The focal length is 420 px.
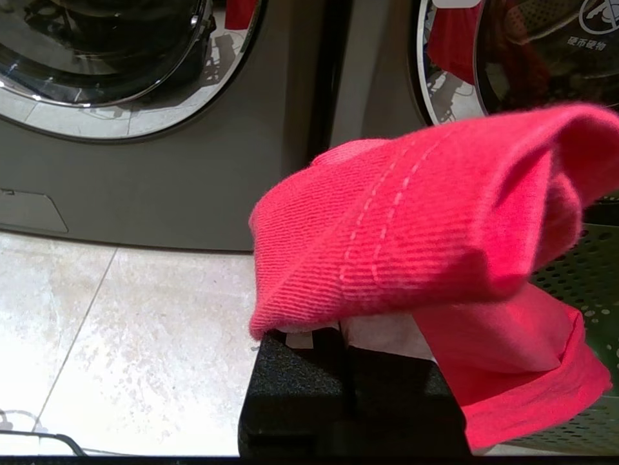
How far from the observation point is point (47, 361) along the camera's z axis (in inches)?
27.47

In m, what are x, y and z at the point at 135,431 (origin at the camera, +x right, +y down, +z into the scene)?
(-0.277, 0.315, 0.650)

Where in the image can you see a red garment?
[425,220]

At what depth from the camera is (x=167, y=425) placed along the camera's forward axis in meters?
0.660

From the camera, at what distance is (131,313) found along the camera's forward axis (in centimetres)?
77.1

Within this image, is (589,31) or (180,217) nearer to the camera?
(589,31)

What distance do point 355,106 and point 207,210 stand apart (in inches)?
13.17

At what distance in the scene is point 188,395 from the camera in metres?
0.693

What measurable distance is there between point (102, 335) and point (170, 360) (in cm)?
13.5

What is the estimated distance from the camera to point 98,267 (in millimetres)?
823

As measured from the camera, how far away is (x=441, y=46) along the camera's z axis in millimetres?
490

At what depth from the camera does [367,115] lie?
0.586m

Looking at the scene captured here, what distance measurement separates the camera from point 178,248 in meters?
0.870

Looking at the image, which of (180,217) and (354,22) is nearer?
(354,22)

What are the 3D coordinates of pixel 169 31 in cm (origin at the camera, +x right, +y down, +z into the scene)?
(-17.8, -25.4, 52.0)

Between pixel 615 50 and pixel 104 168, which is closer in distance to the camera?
pixel 615 50

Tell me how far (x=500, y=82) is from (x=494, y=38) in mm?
59

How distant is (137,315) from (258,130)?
41.9 centimetres
